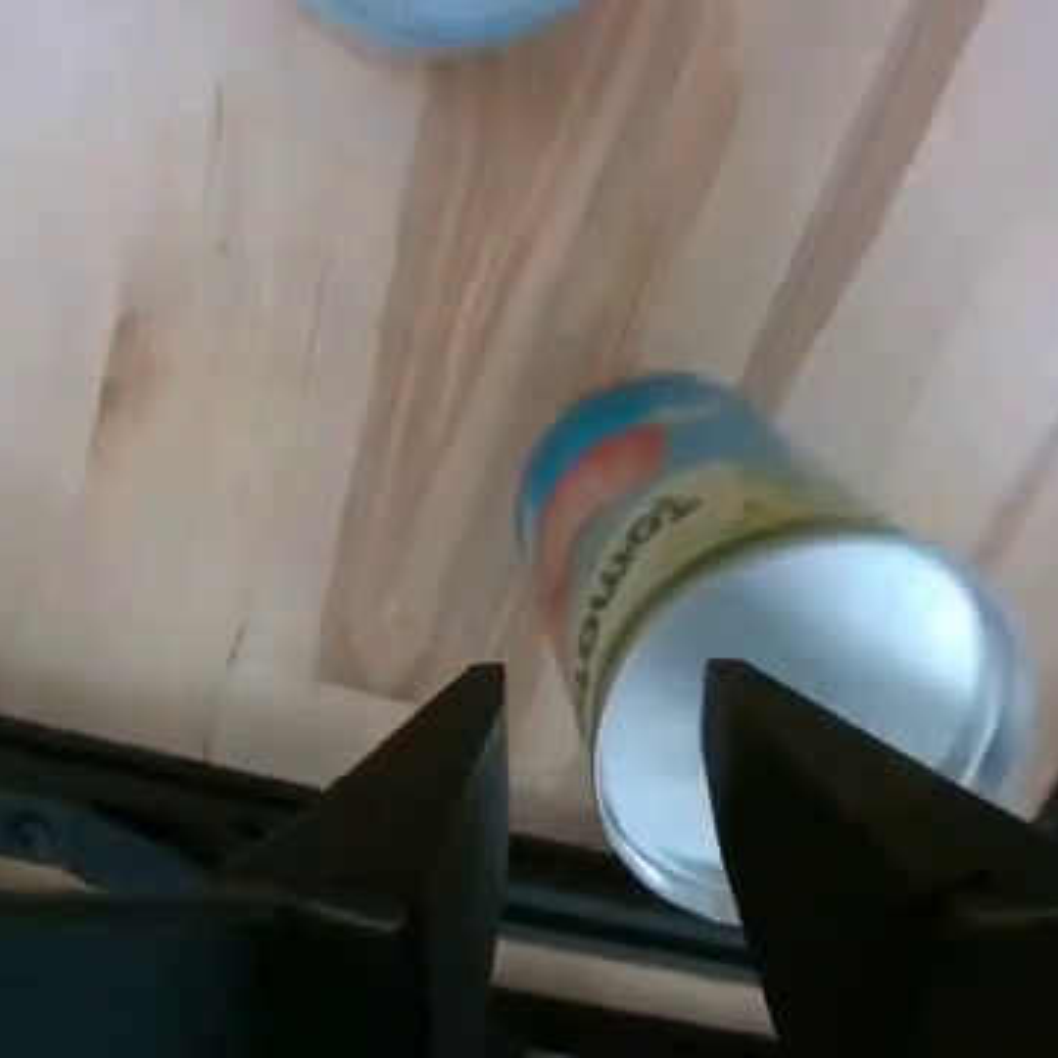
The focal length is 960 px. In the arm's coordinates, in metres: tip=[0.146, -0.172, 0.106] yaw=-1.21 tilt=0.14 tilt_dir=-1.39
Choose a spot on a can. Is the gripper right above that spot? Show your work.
Can: at (706, 553)
Where the gripper would land: (492, 433)
Gap right in the picture ≈ 0.023 m
Gap up in the picture ≈ 0.003 m
Picture right, in the arm's axes = (cos(yaw), sin(yaw)) = (cos(-1.21), sin(-1.21)) = (0.353, -0.936)
Picture up, in the arm's axes = (-sin(yaw), cos(yaw)) = (0.936, 0.353)
Move = gap right × picture right + gap up × picture up = 0.023 × (0.353, -0.936) + 0.003 × (0.936, 0.353) = (0.011, -0.020) m
New position = tip + move = (0.146, -0.172) + (0.011, -0.020) = (0.157, -0.192) m
Length of the move = √(0.011² + (-0.020)²) = 0.023 m
Lined up (within 0.02 m)? 0.023 ≥ 0.02, so no
